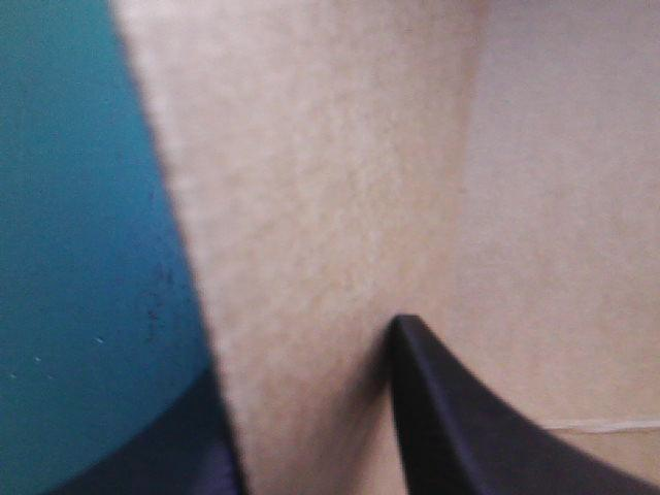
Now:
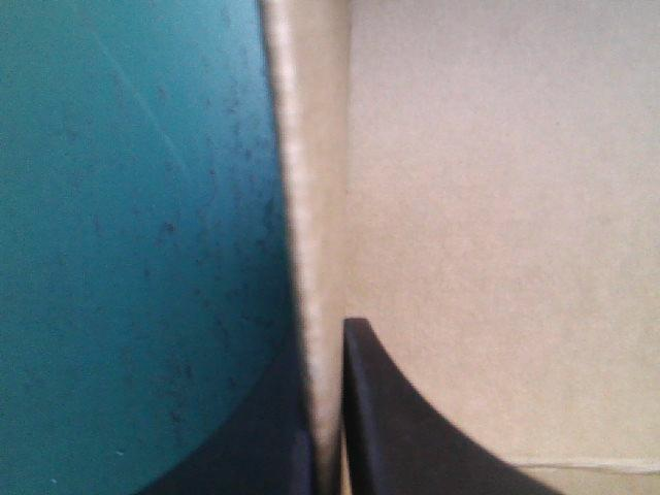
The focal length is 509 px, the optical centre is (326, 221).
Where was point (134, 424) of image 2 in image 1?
[113, 318]
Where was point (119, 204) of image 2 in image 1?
[136, 146]
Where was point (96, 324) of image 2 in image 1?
[99, 233]
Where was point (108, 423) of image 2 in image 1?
[92, 315]
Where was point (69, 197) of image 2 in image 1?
[100, 135]
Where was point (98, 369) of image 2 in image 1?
[93, 269]
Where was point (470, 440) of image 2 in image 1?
on the gripper
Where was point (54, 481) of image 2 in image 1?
[33, 360]
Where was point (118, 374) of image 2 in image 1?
[108, 275]
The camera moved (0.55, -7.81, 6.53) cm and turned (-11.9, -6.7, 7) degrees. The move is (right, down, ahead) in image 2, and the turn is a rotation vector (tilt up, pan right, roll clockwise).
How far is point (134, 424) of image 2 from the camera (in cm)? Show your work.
Match in image 1: (113, 318)
Lens distortion: small
Without the rotation = (113, 318) rotated by (11.9, 6.7, -7) degrees = (190, 230)
Parallax in y = 230 - 424 = -194 px
Pixels from centre = 230 - 221 = 9 px
Depth = (focal length * move down - pixels from centre * move ahead) / parallax = (509 * (-7.81) - 9 * 6.53) / (-194) = (-3975.29 - 58.77) / (-194) = -4034.06 / (-194) = 20.8 cm
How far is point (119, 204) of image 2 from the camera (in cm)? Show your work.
Match in image 1: (136, 146)
Lens distortion: small
Without the rotation = (136, 146) rotated by (11.9, 6.7, -7) degrees = (180, 59)
Parallax in y = 59 - 204 = -145 px
Pixels from centre = 59 - 221 = -162 px
Depth = (focal length * move down - pixels from centre * move ahead) / parallax = (509 * (-7.81) - (-162) * 6.53) / (-145) = (-3975.29 - (-1057.86)) / (-145) = -2917.43 / (-145) = 20.1 cm
